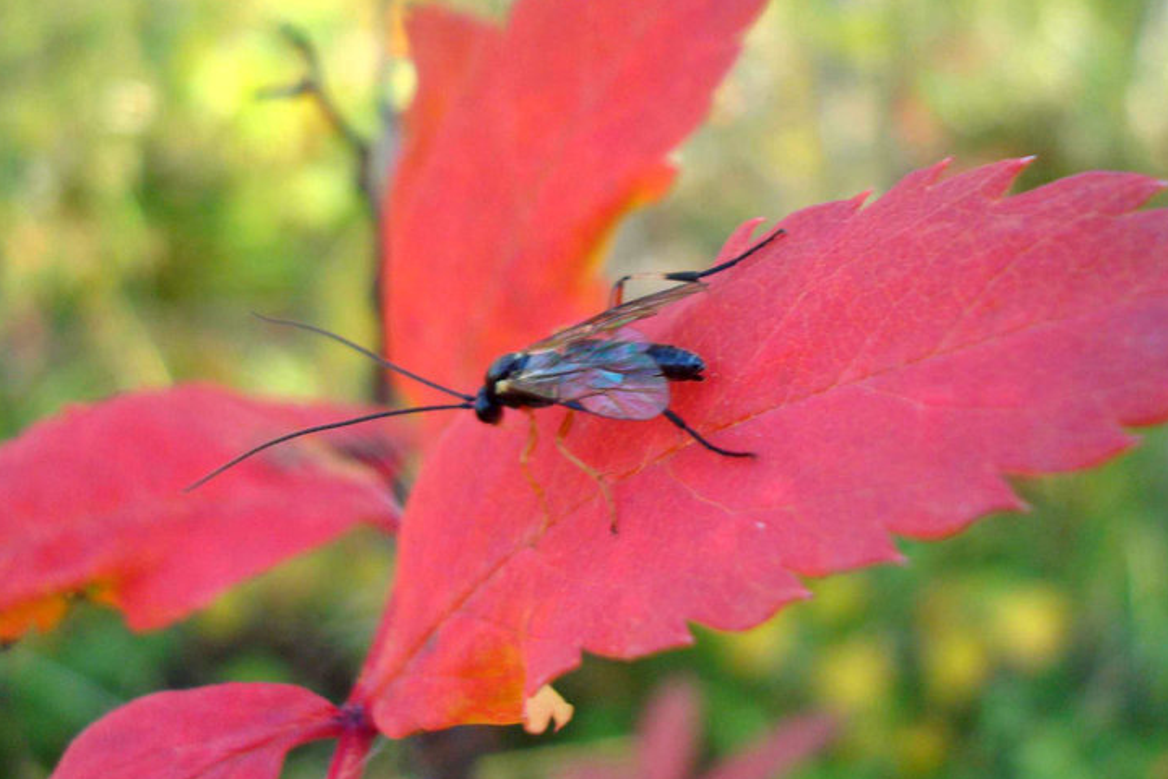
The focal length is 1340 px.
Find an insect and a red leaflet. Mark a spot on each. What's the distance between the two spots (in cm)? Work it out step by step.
Insect: at (566, 365), depth ≈ 7.0 cm
Red leaflet: at (829, 427), depth ≈ 5.5 cm
Difference in the image plane ≈ 1.1 cm
Depth difference = 7.0 - 5.5 = 1.5 cm
Distance = √(difference in the image plane² + depth difference²) = √(1.1² + 1.5²) = 1.9 cm
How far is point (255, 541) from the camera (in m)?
0.08
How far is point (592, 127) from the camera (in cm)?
7.4
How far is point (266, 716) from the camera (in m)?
0.07
